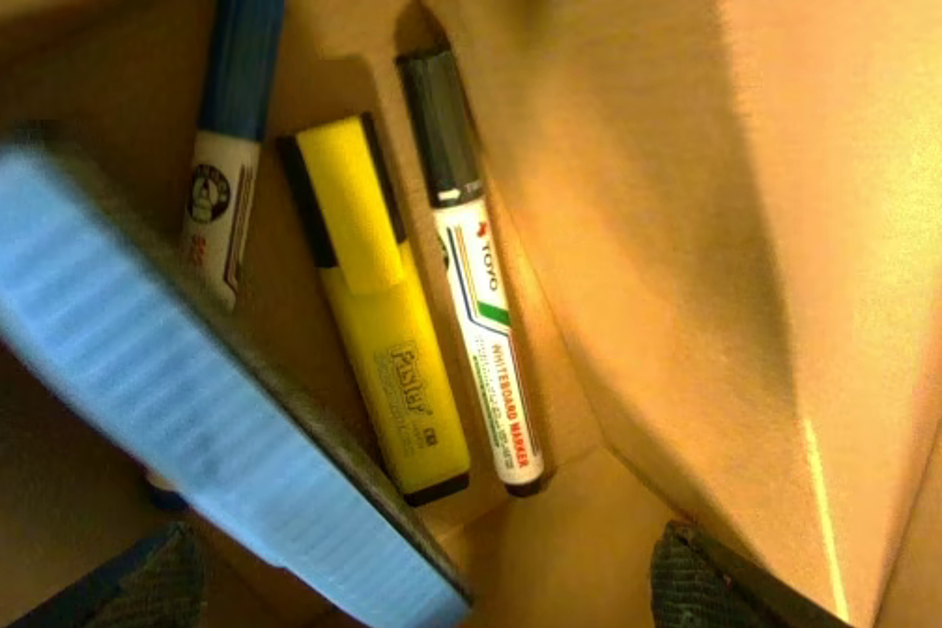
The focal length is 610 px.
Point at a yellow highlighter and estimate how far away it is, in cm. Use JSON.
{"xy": [331, 157], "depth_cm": 14.7}
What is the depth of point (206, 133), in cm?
14.1
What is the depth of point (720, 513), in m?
0.152
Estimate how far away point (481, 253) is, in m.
0.169
